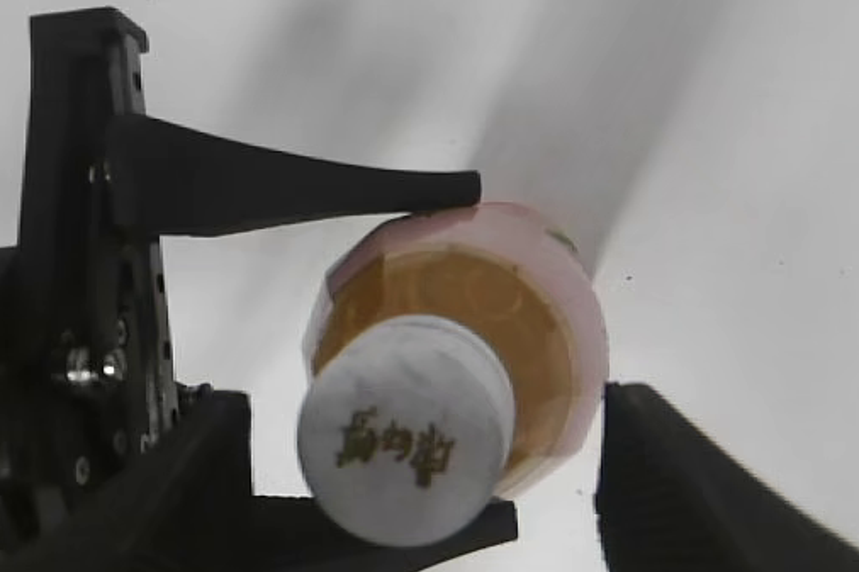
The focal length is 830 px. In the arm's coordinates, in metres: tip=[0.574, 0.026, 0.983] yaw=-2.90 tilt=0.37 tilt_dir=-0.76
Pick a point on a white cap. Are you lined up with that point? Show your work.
White cap: at (406, 420)
Spot straight below the gripper: (427, 448)
Error right in the picture ≈ -0.001 m
Error up in the picture ≈ 0.007 m
Picture right, in the arm's axes = (cos(yaw), sin(yaw)) = (cos(-2.90), sin(-2.90)) = (-0.971, -0.239)
Picture up, in the arm's axes = (-sin(yaw), cos(yaw)) = (0.239, -0.971)
Move = error right × picture right + error up × picture up = -0.001 × (-0.971, -0.239) + 0.007 × (0.239, -0.971) = (0.003, -0.007) m
Goal = tip + move = (0.574, 0.026) + (0.003, -0.007) = (0.577, 0.019) m
Distance to move = √(0.003² + (-0.007)²) = 0.008 m
Lined up (within 0.02 m)? 0.008 < 0.02, so yes
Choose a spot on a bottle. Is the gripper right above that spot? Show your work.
Bottle: at (455, 347)
Spot straight below the gripper: (427, 448)
Error right in the picture ≈ 0.004 m
Error up in the picture ≈ 0.016 m
Picture right, in the arm's axes = (cos(yaw), sin(yaw)) = (cos(-2.90), sin(-2.90)) = (-0.971, -0.239)
Picture up, in the arm's axes = (-sin(yaw), cos(yaw)) = (0.239, -0.971)
Move = error right × picture right + error up × picture up = 0.004 × (-0.971, -0.239) + 0.016 × (0.239, -0.971) = (0.000, -0.016) m
Goal = tip + move = (0.574, 0.026) + (0.000, -0.016) = (0.574, 0.010) m
Distance to move = √(0.000² + (-0.016)²) = 0.016 m
Lined up (within 0.02 m)? 0.016 < 0.02, so yes
